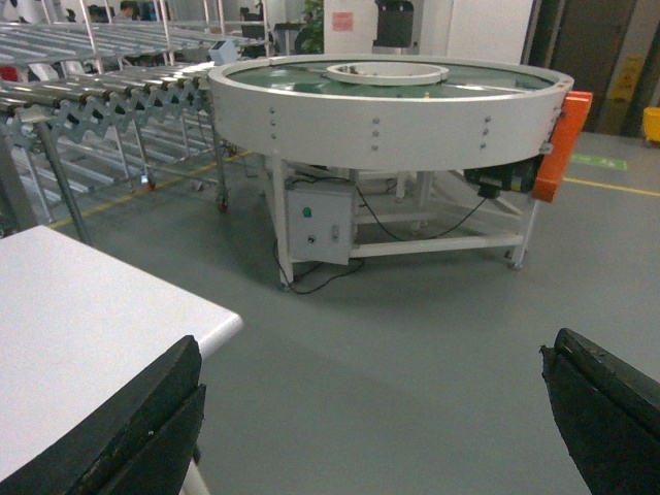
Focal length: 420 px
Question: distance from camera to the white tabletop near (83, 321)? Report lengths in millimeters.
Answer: 505 millimeters

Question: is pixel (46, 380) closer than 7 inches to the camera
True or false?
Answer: false

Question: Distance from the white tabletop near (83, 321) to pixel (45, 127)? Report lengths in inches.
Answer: 54.5 inches

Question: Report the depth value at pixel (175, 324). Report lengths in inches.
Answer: 19.6 inches

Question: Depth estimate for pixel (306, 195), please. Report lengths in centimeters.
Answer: 161.6 centimeters

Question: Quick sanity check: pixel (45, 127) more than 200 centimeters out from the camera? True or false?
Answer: false

